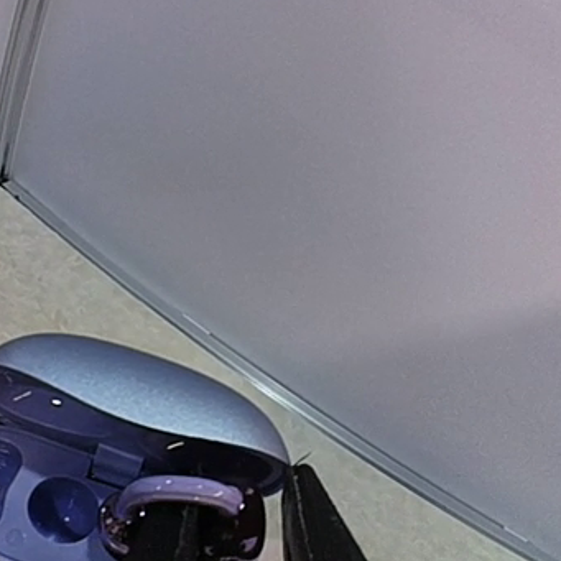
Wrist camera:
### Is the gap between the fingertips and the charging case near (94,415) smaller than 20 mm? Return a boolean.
false

